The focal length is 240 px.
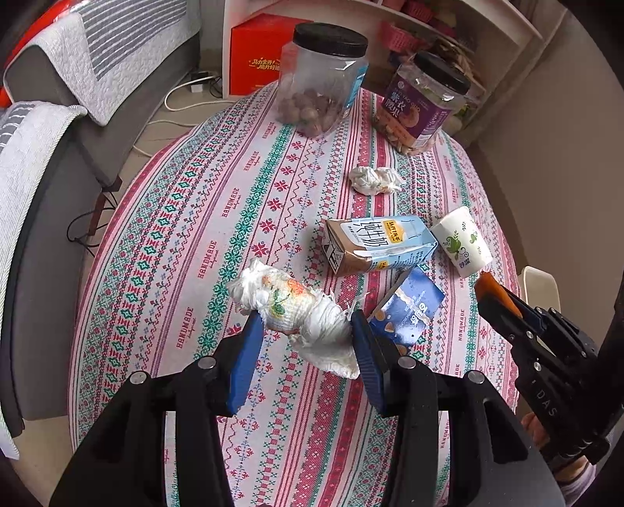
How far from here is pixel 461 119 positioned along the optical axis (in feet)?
2.377

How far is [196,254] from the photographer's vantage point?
0.228 meters

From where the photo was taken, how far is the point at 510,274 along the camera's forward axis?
0.311 meters

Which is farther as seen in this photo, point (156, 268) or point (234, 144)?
point (234, 144)

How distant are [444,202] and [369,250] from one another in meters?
0.206

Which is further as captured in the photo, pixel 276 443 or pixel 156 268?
pixel 156 268

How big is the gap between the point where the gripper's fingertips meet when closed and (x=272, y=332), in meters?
0.098

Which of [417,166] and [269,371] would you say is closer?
[269,371]

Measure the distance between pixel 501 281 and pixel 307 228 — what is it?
0.332m

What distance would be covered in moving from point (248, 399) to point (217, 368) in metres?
0.147

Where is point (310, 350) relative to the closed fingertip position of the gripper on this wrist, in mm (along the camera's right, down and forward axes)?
(2, 13, -12)

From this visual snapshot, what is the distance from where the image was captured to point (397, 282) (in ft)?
0.827

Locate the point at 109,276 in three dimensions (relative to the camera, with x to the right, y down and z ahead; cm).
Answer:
(-21.4, 2.0, 19.4)

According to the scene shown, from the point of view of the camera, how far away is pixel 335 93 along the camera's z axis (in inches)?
10.29

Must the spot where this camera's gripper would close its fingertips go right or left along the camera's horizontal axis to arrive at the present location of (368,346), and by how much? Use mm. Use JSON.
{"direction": "right", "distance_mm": 24}

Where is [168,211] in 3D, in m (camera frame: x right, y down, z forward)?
(-0.159, -0.054, 0.239)

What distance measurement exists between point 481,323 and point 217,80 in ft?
3.536

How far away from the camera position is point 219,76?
0.691 metres

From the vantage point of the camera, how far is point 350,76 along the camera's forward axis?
23.7 centimetres

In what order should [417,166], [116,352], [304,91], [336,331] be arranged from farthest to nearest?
[417,166] > [304,91] > [116,352] > [336,331]

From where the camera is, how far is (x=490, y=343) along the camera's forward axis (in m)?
0.256

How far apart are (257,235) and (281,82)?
215 mm

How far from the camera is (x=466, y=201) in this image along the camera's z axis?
33.0 cm

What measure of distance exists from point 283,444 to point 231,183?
290 millimetres

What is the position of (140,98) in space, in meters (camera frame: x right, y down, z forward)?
(-0.487, -0.469, 0.456)

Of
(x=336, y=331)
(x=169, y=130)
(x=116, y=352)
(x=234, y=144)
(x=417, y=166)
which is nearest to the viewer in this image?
(x=336, y=331)

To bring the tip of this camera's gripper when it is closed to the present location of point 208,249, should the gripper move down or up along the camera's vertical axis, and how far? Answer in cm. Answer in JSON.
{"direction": "up", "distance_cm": 4.4}
